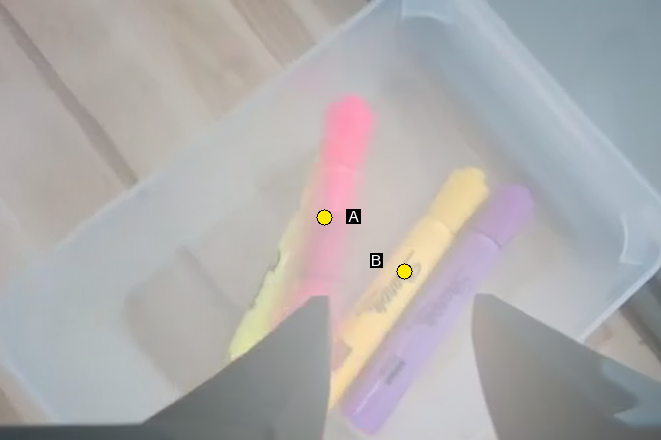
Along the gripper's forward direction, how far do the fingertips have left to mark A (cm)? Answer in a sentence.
The axial distance from the jaws to mark A is 9.6 centimeters.
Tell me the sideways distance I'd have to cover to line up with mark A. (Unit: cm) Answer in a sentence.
Compared with the fingertips, mark A sits off to the side by 2.8 centimeters left.
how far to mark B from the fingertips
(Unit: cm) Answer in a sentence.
Mark B lies roughly 9.2 centimeters from the fingertips.
